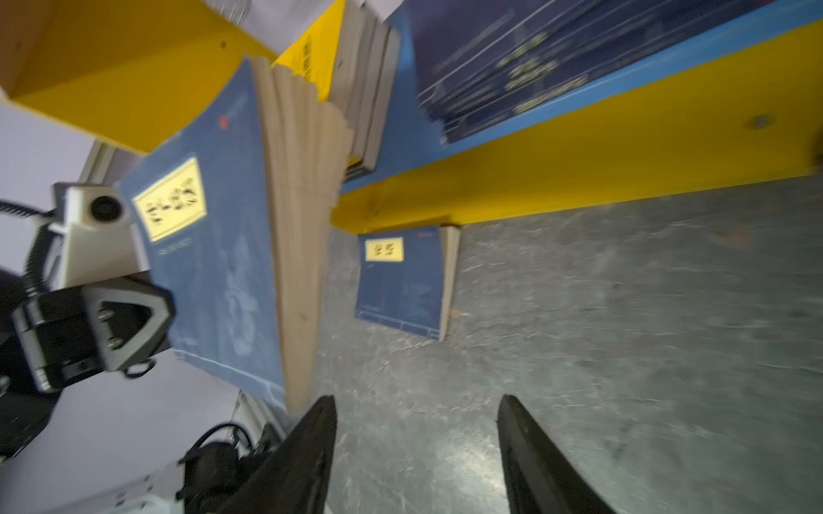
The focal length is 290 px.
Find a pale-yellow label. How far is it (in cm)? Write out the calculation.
Position in the image: (169, 206)
Opposite edges: (162, 178), (187, 226)
Size in pixels = √((187 - 162)² + (226 - 178)²) = 54 px
Actual size ≈ 3.4 cm
Distance from the camera = focal length · actual size / size in pixels = 290 · 3.4 / 54 = 18.3 cm
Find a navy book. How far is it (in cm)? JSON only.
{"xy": [407, 259], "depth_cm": 39.5}
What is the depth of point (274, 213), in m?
0.121
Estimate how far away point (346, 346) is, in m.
0.477
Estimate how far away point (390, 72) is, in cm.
29.3
